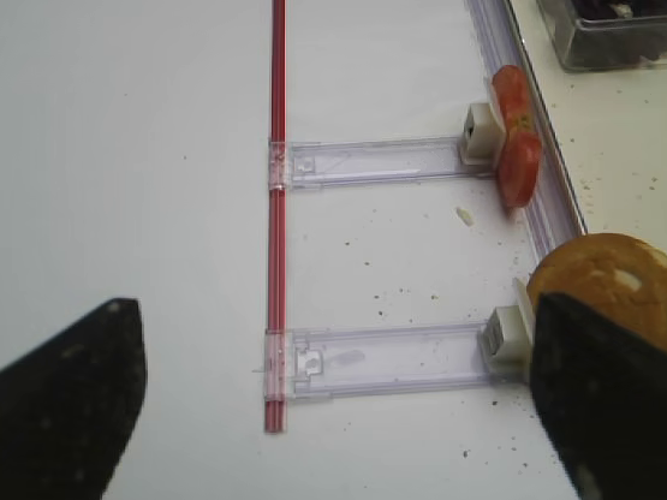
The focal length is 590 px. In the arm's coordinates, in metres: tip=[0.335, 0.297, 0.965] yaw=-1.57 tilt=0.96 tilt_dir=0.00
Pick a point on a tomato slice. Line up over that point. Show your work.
Tomato slice: at (519, 159)
Spot straight below the gripper: (335, 488)
Offset right in the picture ≈ 0.111 m
Offset up in the picture ≈ 0.170 m
Picture right, in the arm's axes = (cos(yaw), sin(yaw)) = (cos(-1.57), sin(-1.57)) = (0.001, -1.000)
Picture up, in the arm's axes = (-sin(yaw), cos(yaw)) = (1.000, 0.001)
Move = offset right × picture right + offset up × picture up = 0.111 × (0.001, -1.000) + 0.170 × (1.000, 0.001) = (0.170, -0.111) m
New position = tip + move = (0.335, 0.297) + (0.170, -0.111) = (0.505, 0.186) m
Length of the move = √(0.170² + (-0.111)²) = 0.203 m
Lined up before moving (within 0.02 m)? 0.203 ≥ 0.02, so no
